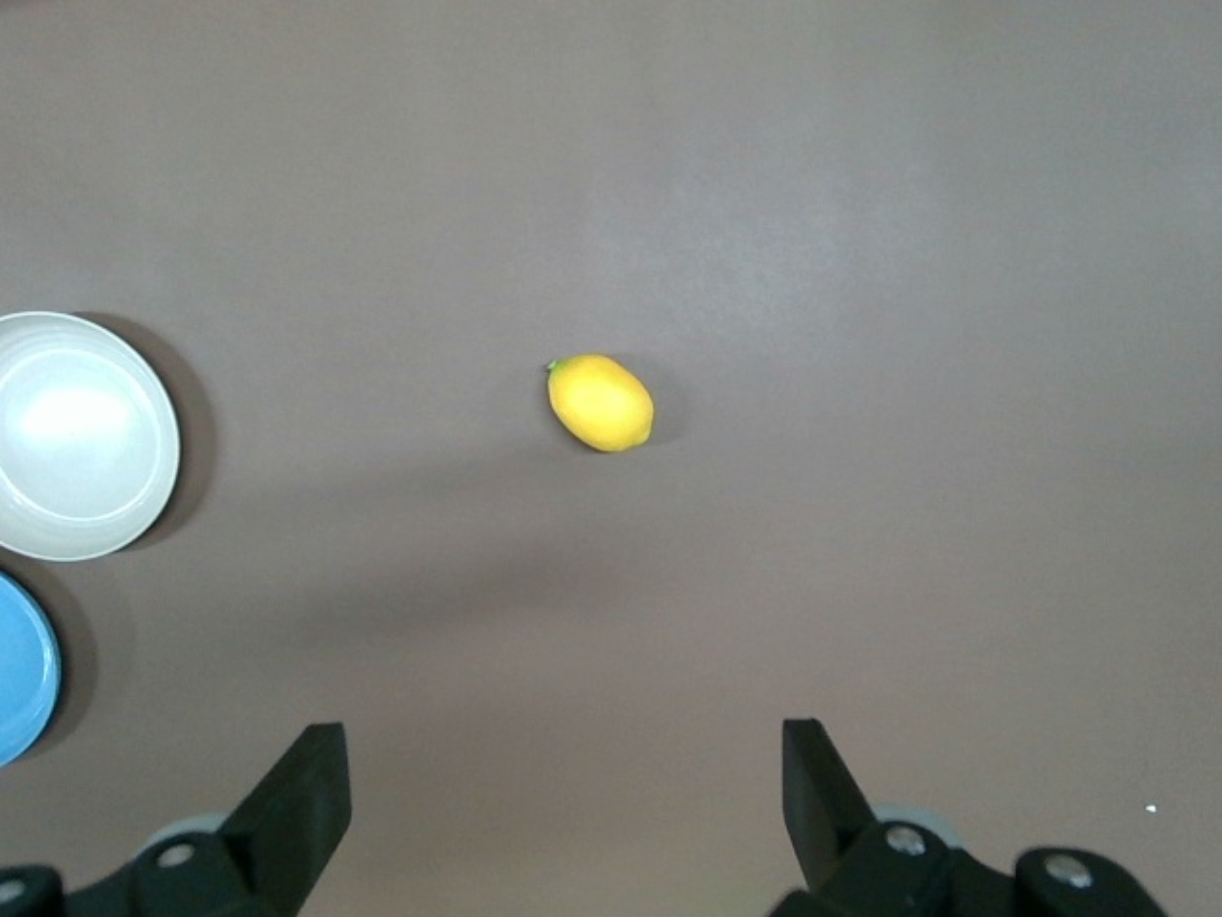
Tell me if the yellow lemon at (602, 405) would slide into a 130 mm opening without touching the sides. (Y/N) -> Y.
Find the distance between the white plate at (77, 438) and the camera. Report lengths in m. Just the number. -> 0.588
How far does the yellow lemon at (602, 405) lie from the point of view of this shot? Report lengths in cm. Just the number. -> 55.0
